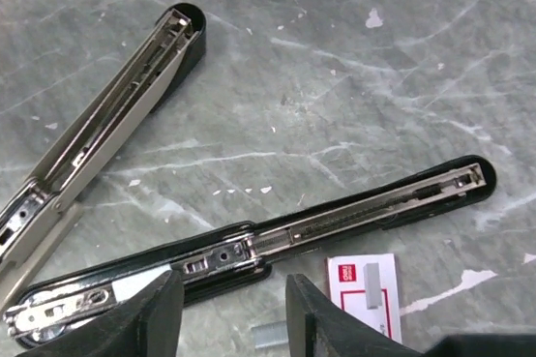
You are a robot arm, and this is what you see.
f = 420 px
The gap between the jaw tips and the red-and-white box at pixel (364, 294) is about 11.7 cm.
